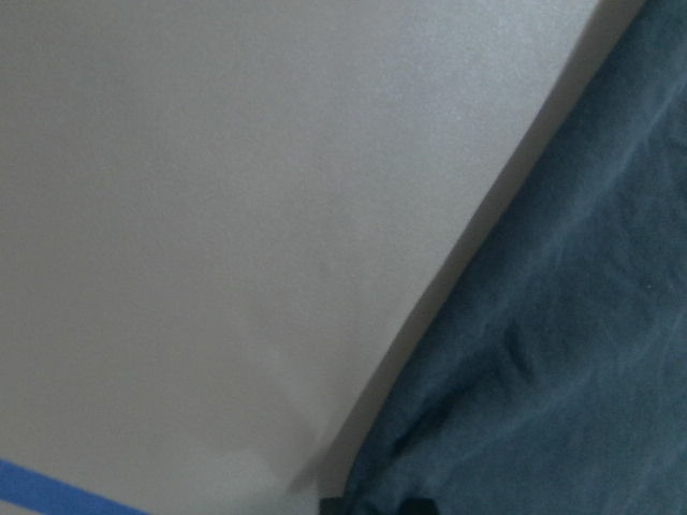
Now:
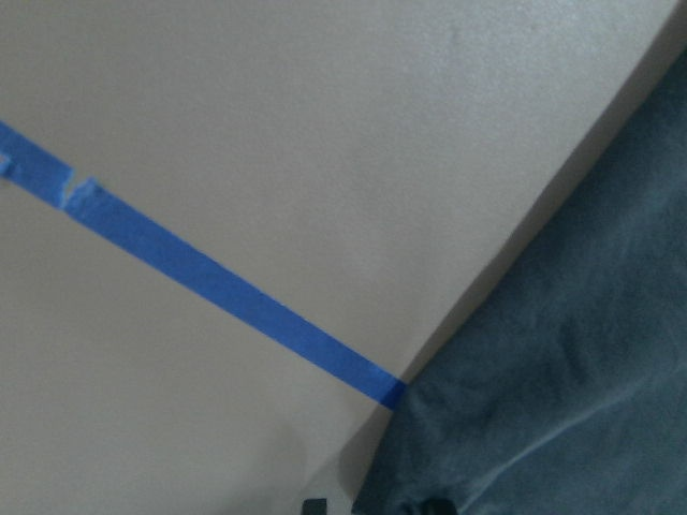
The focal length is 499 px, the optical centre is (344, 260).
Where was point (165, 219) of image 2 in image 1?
[58, 465]
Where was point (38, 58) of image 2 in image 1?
out of view
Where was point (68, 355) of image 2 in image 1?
out of view
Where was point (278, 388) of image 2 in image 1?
out of view
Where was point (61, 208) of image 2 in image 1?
out of view
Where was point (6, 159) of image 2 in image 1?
out of view
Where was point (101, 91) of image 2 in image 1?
out of view
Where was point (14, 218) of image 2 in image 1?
out of view
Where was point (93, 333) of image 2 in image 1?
out of view
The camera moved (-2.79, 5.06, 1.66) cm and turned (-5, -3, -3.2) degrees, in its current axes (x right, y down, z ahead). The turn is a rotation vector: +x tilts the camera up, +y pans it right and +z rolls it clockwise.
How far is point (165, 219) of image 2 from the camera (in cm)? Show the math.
Same point in image 1: (58, 465)
Lens distortion: small
With the camera's turn undone = (58, 465) rotated by (5, 3, 3.2) degrees = (90, 396)
Shift in y = 396 - 219 = 177 px
Pixels from centre = 396 - 260 = 136 px
Depth = (focal length × move down - pixels from centre × move ahead) / shift = (499 × 5.06 - 136 × 1.66) / 177 = (2524.94 - 225.76) / 177 = 2299.18 / 177 = 13.0 cm
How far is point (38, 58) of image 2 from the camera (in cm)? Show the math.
Same point in image 1: out of view, so can't triangulate
Depth ≈ 11.0 cm
